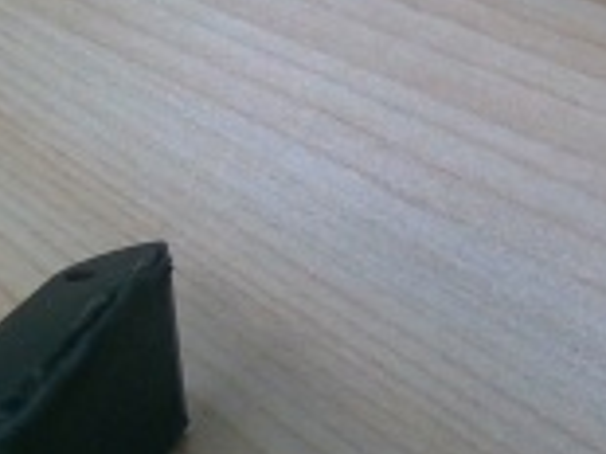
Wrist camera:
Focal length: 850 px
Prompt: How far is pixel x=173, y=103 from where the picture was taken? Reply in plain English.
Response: Judging by eye, pixel x=173, y=103 is 13.1 centimetres from the camera.

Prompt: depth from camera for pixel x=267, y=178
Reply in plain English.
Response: The camera is separated from pixel x=267, y=178 by 12.3 centimetres.

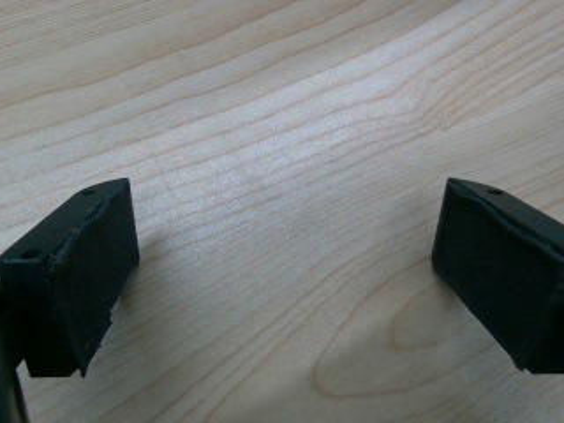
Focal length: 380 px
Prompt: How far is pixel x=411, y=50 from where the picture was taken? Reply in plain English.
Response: Judging by eye, pixel x=411, y=50 is 14.1 centimetres from the camera.

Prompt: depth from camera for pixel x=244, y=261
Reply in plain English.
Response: The camera is separated from pixel x=244, y=261 by 10.4 centimetres.

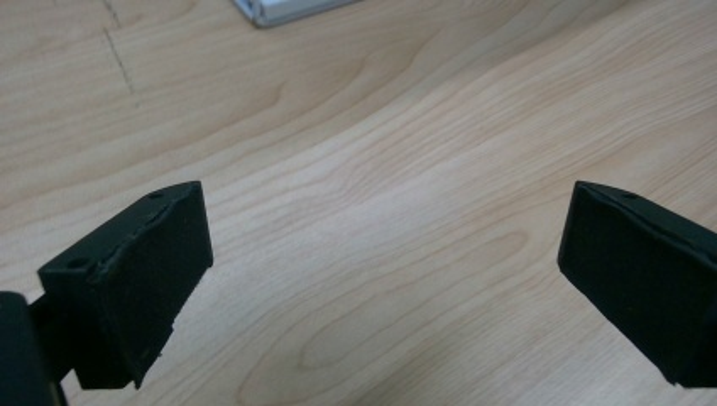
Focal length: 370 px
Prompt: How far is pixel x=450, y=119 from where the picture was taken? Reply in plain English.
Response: Judging by eye, pixel x=450, y=119 is 19.7 centimetres from the camera.

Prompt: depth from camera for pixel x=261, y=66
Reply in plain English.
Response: The camera is separated from pixel x=261, y=66 by 20.9 centimetres.

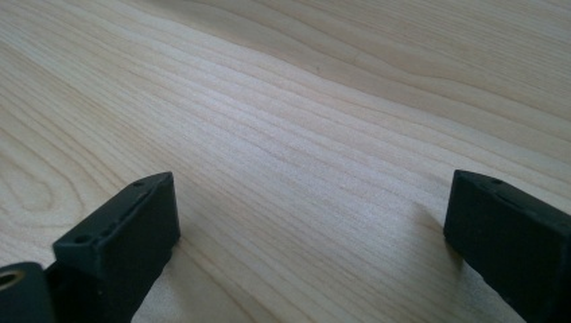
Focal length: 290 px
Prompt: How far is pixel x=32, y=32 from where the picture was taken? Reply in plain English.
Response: Judging by eye, pixel x=32, y=32 is 14.6 centimetres from the camera.

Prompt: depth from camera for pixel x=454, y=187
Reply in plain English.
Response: The camera is separated from pixel x=454, y=187 by 8.2 centimetres.

